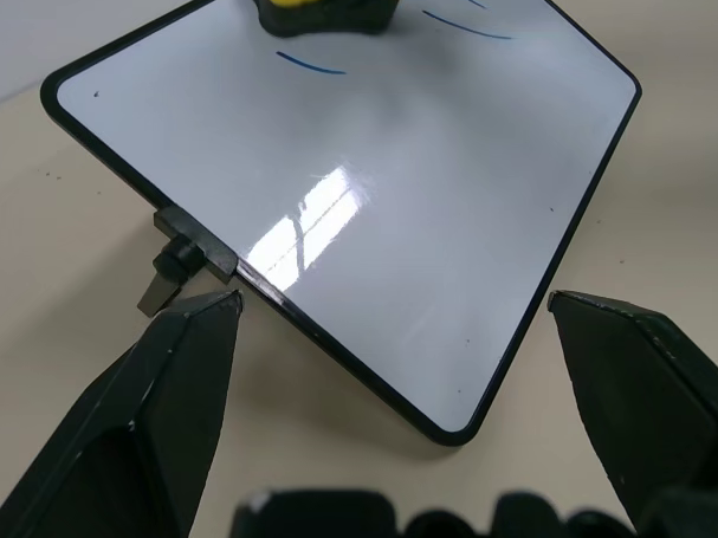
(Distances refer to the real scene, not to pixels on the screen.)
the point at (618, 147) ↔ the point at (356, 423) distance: 8.8 inches
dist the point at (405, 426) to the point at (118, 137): 5.9 inches
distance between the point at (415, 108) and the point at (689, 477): 7.6 inches
